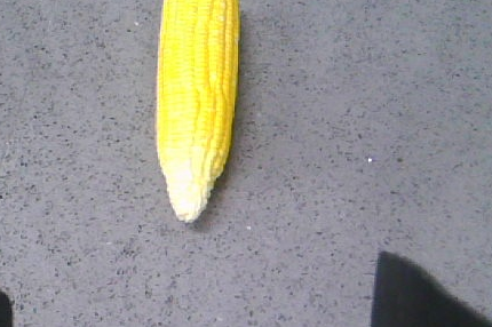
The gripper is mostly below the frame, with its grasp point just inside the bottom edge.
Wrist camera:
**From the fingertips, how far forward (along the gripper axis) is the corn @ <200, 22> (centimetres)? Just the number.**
25.4

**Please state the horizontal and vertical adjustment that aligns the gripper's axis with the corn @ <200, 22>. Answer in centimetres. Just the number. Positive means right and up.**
(0.5, 3.1)

